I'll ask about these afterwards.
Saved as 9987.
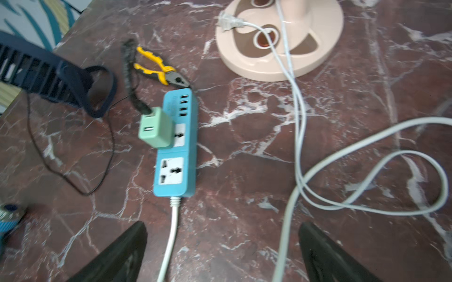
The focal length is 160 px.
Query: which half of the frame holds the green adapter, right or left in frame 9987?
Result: left
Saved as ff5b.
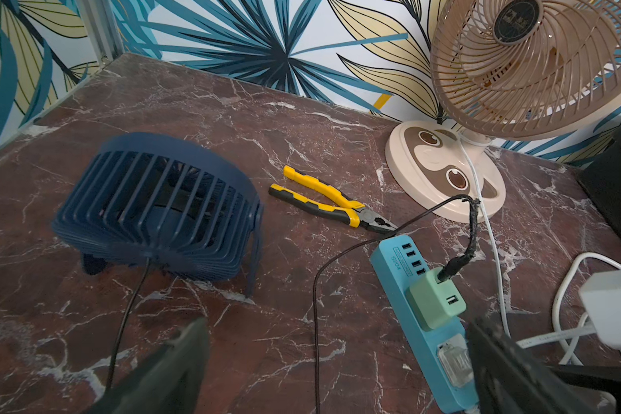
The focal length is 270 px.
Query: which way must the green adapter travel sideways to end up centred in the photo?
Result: left
